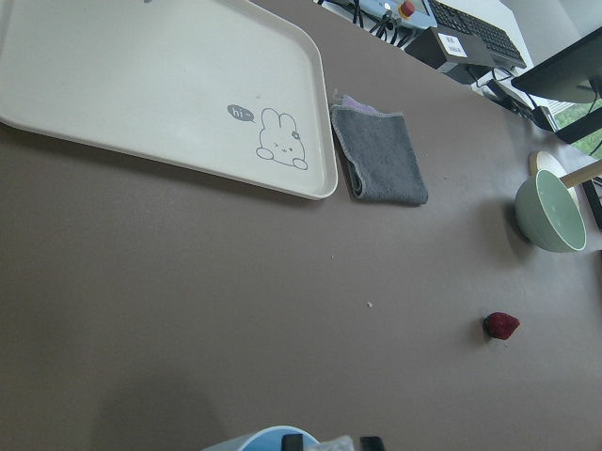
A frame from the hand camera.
| sensor-to-pixel (407, 374) distance | 42 centimetres |
| pixel (558, 165) distance from viewpoint | 86 centimetres |
| pixel (439, 209) vs pixel (323, 117) nearer | pixel (323, 117) |
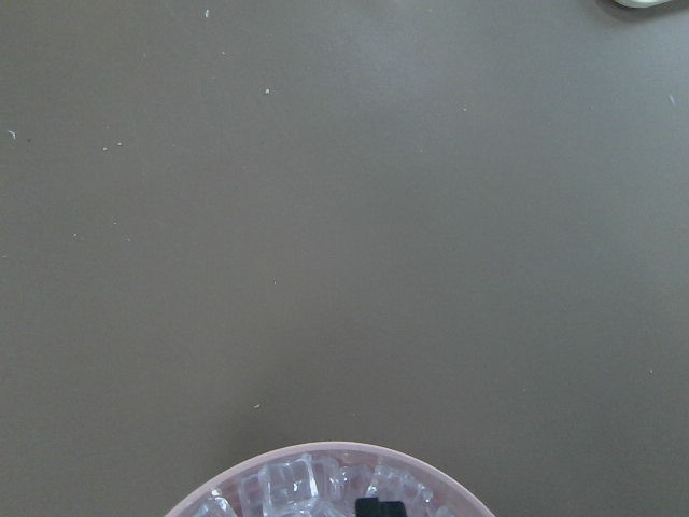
| sensor-to-pixel (100, 442) distance | 29 centimetres |
| pixel (487, 367) distance from viewpoint | 34 centimetres |
| pixel (248, 68) vs pixel (208, 395) nearer | pixel (208, 395) |
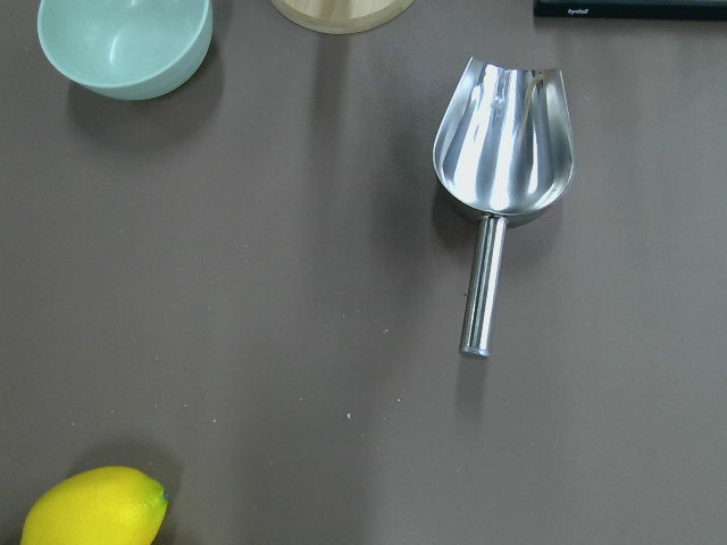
| sensor-to-pixel (545, 421) distance | 36 centimetres |
| pixel (569, 26) distance from viewpoint | 42 centimetres |
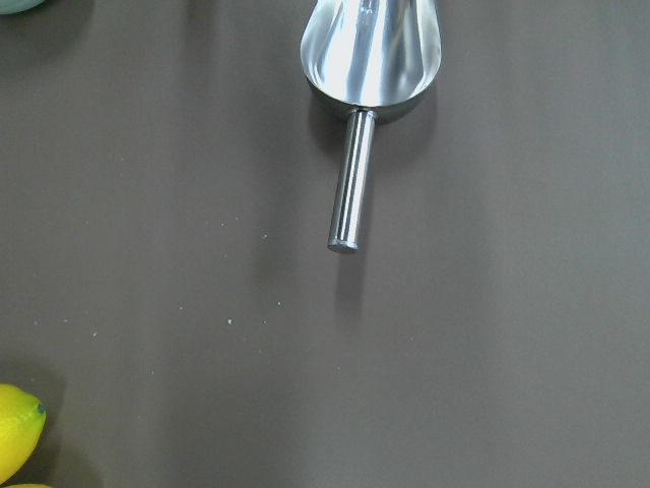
| sensor-to-pixel (93, 240) distance | 35 centimetres |
| pixel (198, 241) distance from viewpoint | 34 centimetres |
